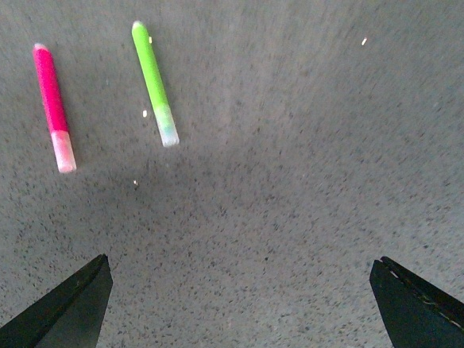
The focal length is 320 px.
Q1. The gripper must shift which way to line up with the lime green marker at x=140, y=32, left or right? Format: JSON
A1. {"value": "left"}

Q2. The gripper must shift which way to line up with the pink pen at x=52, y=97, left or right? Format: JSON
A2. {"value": "left"}

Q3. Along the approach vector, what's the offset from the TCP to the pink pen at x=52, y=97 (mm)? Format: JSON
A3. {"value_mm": 226}

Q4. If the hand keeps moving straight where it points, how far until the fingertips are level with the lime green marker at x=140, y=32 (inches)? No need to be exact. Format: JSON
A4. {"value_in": 11}

